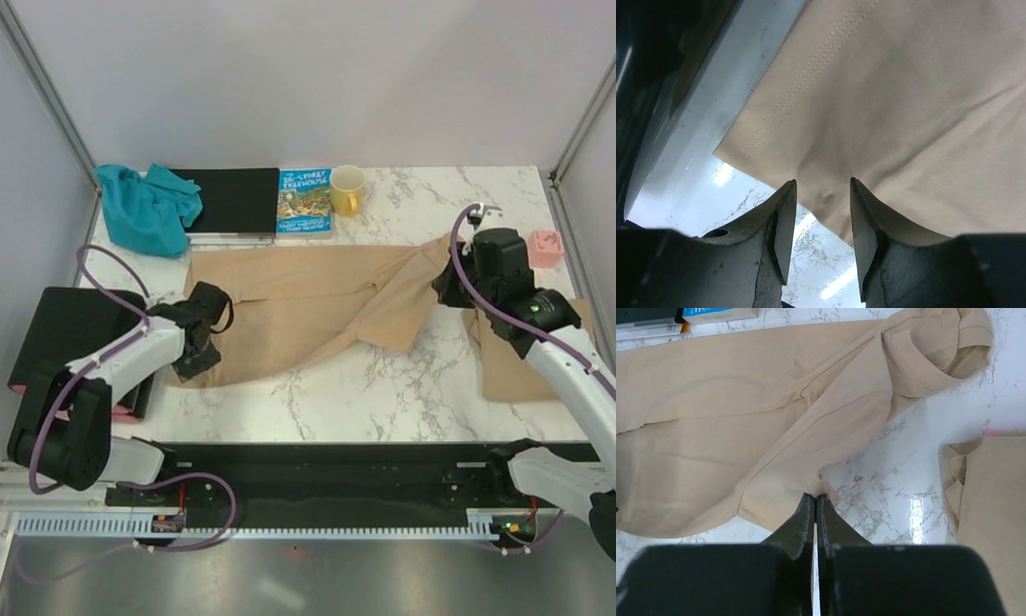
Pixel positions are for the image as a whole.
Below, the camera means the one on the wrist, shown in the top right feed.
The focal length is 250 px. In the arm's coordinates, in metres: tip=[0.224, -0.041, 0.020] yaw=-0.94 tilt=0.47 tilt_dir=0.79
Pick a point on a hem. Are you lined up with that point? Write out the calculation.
Hem: pixel (797, 86)
Spot straight below the gripper: (823, 175)
Error right in the picture ≈ -0.015 m
Error up in the picture ≈ 0.056 m
Picture right, in the arm's axes = (cos(yaw), sin(yaw)) = (cos(-0.94), sin(-0.94)) = (0.590, -0.808)
Picture up, in the arm's axes = (-sin(yaw), cos(yaw)) = (0.808, 0.590)
Move = error right × picture right + error up × picture up = -0.015 × (0.590, -0.808) + 0.056 × (0.808, 0.590) = (0.036, 0.045) m
Goal = tip + move = (0.224, -0.041) + (0.036, 0.045) = (0.260, 0.004) m
Length of the move = √(0.036² + 0.045²) = 0.058 m
Lined up (within 0.02 m)? 0.058 ≥ 0.02, so no
